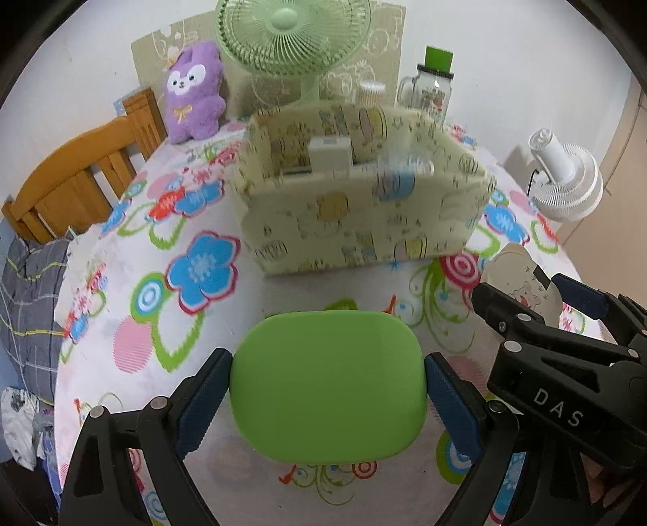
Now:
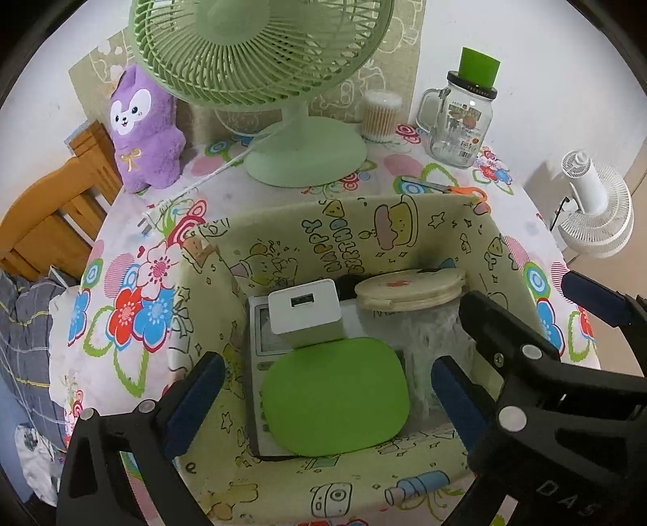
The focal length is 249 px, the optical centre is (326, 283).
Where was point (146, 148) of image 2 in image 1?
[196, 105]
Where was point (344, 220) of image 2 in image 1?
[342, 115]
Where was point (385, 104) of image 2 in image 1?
[374, 88]
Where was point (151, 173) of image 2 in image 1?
[197, 124]
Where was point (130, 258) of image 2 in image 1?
[175, 175]
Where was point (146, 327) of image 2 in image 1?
[187, 206]
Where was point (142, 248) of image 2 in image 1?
[186, 168]
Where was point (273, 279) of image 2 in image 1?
[296, 156]
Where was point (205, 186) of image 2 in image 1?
[239, 136]
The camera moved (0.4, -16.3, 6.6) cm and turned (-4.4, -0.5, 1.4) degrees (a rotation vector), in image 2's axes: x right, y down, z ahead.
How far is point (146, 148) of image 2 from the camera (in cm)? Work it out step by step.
In image 1: (196, 105)
Lens distortion: too large to triangulate
Estimated depth ≈ 24.3 cm
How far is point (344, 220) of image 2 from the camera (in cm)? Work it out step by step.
In image 1: (342, 115)
Lens distortion: too large to triangulate
Estimated depth ≈ 14.7 cm
